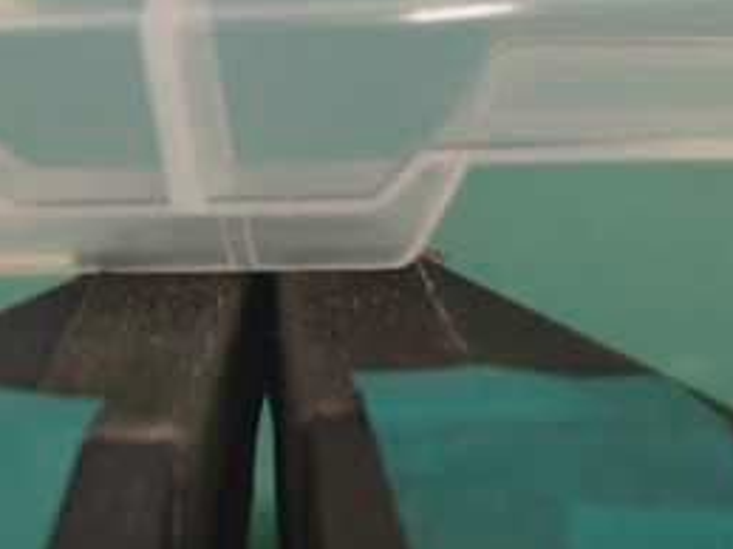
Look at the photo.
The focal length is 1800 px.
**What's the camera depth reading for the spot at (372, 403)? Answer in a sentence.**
It's 91 millimeters away.

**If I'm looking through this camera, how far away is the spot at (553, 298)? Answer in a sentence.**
It's 390 millimeters away.

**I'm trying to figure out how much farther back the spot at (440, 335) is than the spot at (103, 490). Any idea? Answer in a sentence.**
The spot at (440, 335) is farther by 23 millimeters.

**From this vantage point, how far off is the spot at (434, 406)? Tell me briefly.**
Depth: 90 millimeters.

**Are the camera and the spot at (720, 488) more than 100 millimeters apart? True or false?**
False.

